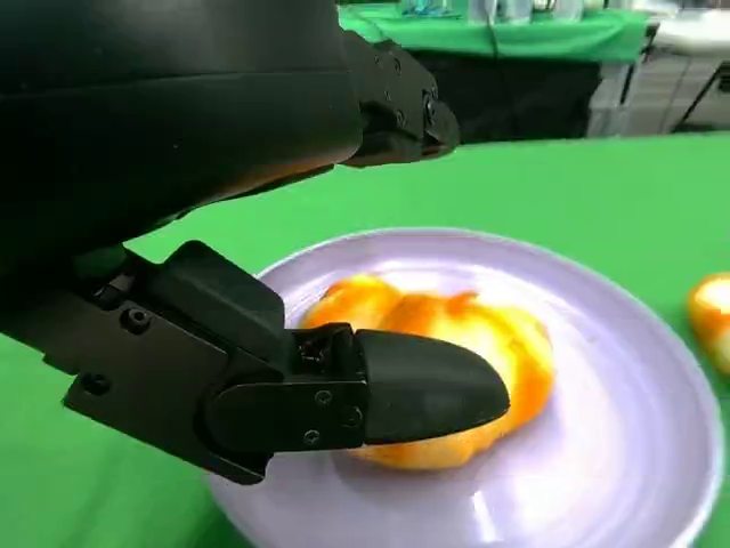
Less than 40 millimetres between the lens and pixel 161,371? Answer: no
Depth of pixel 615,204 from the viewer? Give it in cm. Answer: 34.3 centimetres
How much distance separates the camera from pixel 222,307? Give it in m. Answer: 0.085 metres
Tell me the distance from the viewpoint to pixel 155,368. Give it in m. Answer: 0.080 metres
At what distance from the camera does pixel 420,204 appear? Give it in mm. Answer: 357 millimetres
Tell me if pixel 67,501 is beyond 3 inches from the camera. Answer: yes
